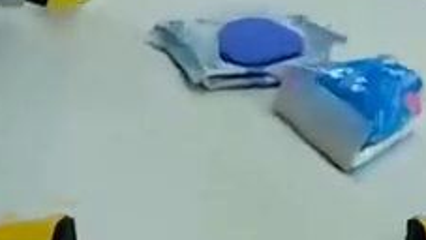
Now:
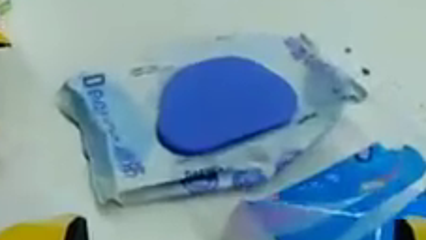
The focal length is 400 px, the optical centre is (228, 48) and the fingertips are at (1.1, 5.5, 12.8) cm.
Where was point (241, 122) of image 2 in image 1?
[274, 50]
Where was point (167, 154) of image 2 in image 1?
[232, 62]
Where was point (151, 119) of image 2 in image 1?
[215, 47]
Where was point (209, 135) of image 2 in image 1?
[256, 55]
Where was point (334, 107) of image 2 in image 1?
[328, 45]
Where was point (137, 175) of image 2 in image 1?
[216, 69]
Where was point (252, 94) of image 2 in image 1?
[276, 37]
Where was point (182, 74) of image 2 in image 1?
[230, 25]
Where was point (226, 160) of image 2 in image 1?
[268, 69]
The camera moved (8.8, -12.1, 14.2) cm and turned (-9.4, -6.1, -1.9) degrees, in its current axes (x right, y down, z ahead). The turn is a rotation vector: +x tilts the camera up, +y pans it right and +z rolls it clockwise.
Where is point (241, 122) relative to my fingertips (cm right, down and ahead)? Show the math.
In image 1: (274, 50)
Lens distortion: small
Corrected for the turn = (274, 50) rotated by (9.4, 6.1, 1.9) degrees = (320, -14)
Disparity in y = -14 − 122 = -136 px
Pixels from centre = -14 − 48 = -62 px
Depth = (focal length × move down − pixels from centre × move ahead) / disparity = (400 × (-12.1) − (-62) × 14.2) / (-136) = (-4840 − (-880.4)) / (-136) = -3959.6 / (-136) = 29.1 cm
Right of the camera = (x − centre x) × depth / focal length = (241 − 228) × 29.1 / 400 = 0.9 cm
Down from the camera = (y − centre y) × depth / focal length = (122 − 48) × 29.1 / 400 = 5.4 cm
From the fingertips = (right, down, depth) − fingertips = (0.9, 5.4, 29.1) − (1.1, 5.5, 12.8) = (-0.2, -0.1, 16.3) cm
Would the fingertips close on that exact spot? no
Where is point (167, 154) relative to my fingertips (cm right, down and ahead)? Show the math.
In image 1: (232, 62)
Lens distortion: small
Corrected for the turn = (232, 62) rotated by (9.4, 6.1, 1.9) degrees = (276, -3)
Disparity in y = -3 − 154 = -157 px
Pixels from centre = -3 − 48 = -51 px
Depth = (focal length × move down − pixels from centre × move ahead) / disparity = (400 × (-12.1) − (-51) × 14.2) / (-157) = (-4840 − (-724.2)) / (-157) = -4115.8 / (-157) = 26.2 cm
Right of the camera ≈ -4.1 cm
Down from the camera ≈ 7.2 cm
From the fingertips = (right, down, depth) − fingertips = (-4.1, 7.2, 26.2) − (1.1, 5.5, 12.8) = (-5.2, 1.7, 13.4) cm
Would the fingertips close on that exact spot? no
